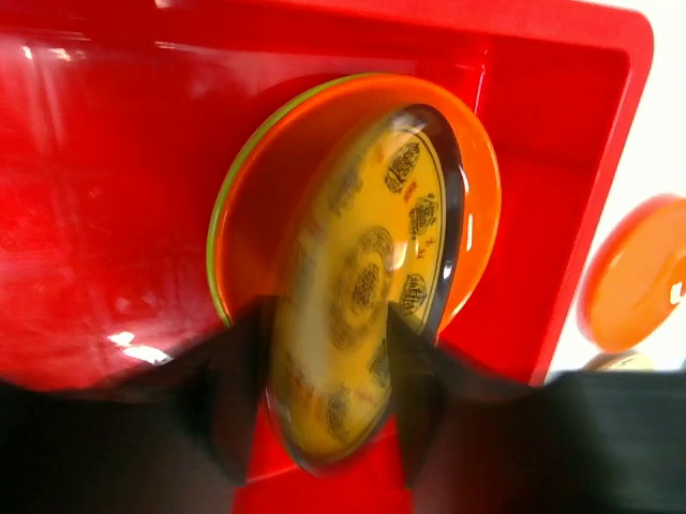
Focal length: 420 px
(1) From the camera's view, to reach the orange plate @ (270, 176), which way must the yellow-motif plate @ (377, 241) travel horizontally?
Solution: left
(2) With a forward move of 6 centimetres, do the fingertips end up beyond where they'd be level with the orange plate @ (270, 176)? Reply YES or NO.
Solution: YES.
